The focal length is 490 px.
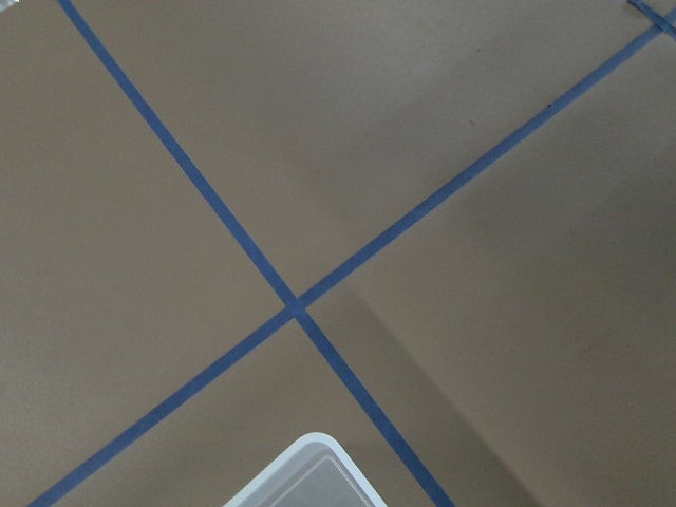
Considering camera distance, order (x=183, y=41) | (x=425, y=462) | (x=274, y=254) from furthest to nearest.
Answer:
1. (x=183, y=41)
2. (x=274, y=254)
3. (x=425, y=462)

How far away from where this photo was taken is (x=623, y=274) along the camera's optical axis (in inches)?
14.06

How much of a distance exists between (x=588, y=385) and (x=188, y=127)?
0.364 m

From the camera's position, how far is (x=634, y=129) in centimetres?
39.2

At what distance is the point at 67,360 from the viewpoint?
356 mm

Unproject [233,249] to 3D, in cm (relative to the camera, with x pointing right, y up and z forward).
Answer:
(-8.0, 0.5, 37.7)

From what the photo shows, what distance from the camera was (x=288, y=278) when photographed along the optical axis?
368 mm

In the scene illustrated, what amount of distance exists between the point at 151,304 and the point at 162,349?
0.035 m

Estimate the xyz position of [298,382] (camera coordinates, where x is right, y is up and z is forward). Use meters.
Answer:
(-0.028, -0.089, 0.344)

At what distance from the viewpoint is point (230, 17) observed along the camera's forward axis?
0.445 metres

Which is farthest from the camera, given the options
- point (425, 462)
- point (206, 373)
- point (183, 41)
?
point (183, 41)

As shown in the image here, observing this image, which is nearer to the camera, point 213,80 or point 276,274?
point 276,274

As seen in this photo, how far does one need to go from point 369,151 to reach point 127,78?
22.4cm

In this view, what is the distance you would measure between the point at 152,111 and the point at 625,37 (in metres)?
0.410

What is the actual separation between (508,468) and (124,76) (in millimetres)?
435

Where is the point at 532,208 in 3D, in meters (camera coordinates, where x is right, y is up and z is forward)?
(0.149, 0.037, 0.376)

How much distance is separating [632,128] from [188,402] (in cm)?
40.0

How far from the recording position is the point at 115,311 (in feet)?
1.201

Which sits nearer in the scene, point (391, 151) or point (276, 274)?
point (276, 274)

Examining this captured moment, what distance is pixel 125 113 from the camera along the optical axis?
41.9 centimetres

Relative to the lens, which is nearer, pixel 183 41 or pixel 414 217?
pixel 414 217

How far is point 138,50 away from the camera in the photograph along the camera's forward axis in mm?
439

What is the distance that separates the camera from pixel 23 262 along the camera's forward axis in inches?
15.02
